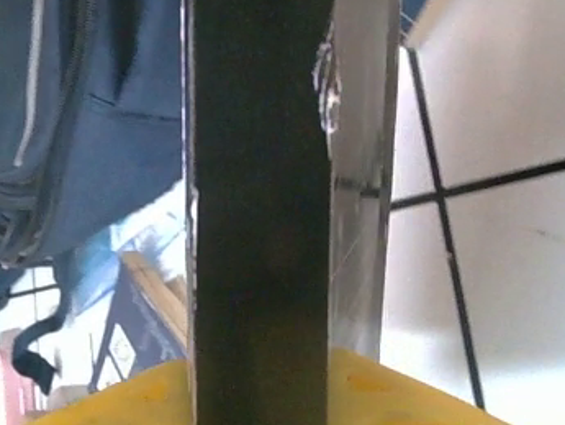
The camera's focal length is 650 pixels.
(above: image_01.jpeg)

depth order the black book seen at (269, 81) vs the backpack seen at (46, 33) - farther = backpack
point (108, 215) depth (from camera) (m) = 0.363
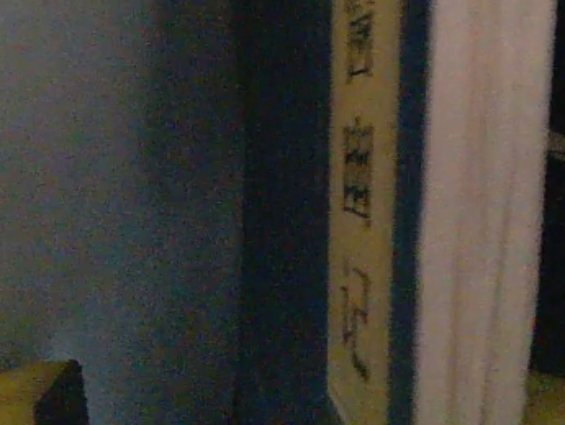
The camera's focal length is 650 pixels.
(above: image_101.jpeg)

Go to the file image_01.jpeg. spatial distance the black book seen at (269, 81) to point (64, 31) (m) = 0.308
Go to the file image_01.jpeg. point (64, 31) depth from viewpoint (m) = 0.331
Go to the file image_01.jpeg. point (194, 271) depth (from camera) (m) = 0.061
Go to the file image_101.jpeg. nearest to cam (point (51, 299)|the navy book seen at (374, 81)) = navy book seen at (374, 81)
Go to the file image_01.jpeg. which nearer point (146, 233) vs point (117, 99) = point (117, 99)
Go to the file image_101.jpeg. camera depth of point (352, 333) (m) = 0.072
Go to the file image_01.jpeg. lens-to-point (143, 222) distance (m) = 0.380
